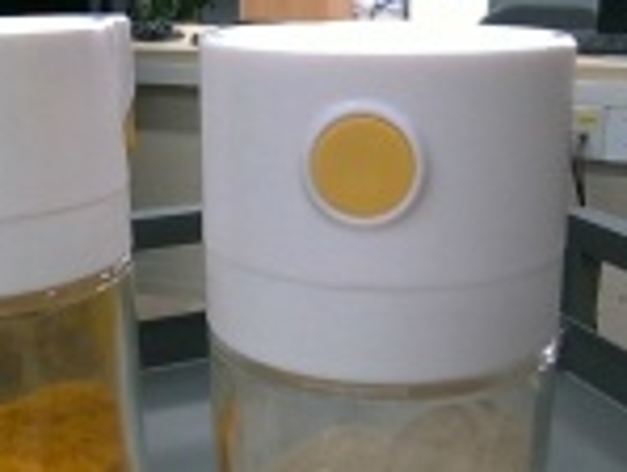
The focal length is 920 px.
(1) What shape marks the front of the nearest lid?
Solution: A round button-like circle with a raised rim
(2) Could you estimate how far the pale powder jar seen at (385, 381) is from the camera?
Solution: 14.5 centimetres.
(3) From the camera, how far is the spot at (48, 250)?
Solution: 18.3 centimetres.
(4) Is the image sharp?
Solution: No, it looks soft and slightly blurry.
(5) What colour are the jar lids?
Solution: White
